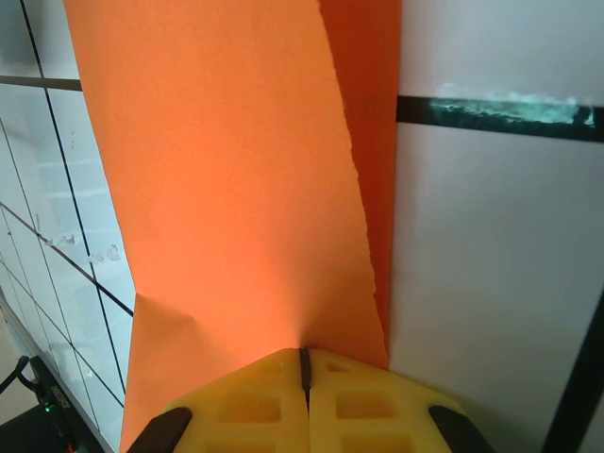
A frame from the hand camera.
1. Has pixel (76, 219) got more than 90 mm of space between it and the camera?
yep
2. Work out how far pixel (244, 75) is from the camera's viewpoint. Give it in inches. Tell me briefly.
Pixel (244, 75) sits 2.8 in from the camera.
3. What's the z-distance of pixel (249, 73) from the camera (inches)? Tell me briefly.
The range from the camera to pixel (249, 73) is 2.8 in.
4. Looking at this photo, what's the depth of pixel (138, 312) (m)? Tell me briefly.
The distance from the camera to pixel (138, 312) is 0.139 m.
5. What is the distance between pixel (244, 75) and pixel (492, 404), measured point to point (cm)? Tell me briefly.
The straight-line distance between pixel (244, 75) and pixel (492, 404) is 7.4 cm.
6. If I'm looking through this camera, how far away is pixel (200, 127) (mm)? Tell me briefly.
The depth of pixel (200, 127) is 88 mm.
